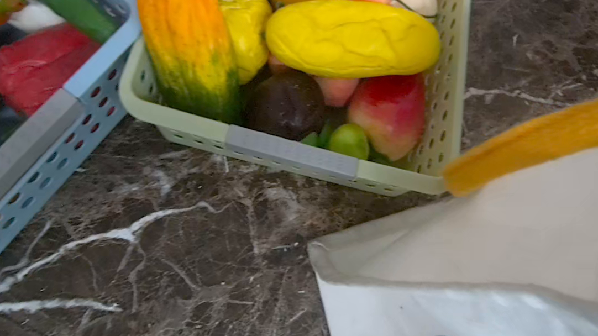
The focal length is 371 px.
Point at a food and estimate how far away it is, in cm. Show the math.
Location: (350, 36)
Opposite edges: (265, 39), (439, 39)
Span in pixels = 439 - 265 = 174 px
Actual span ≈ 11.9 cm
Depth = focal length · actual span / span in pixels = 371 · 11.9 / 174 = 25.4 cm
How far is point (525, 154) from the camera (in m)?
0.141
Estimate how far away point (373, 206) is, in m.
0.305
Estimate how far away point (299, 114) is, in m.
0.255
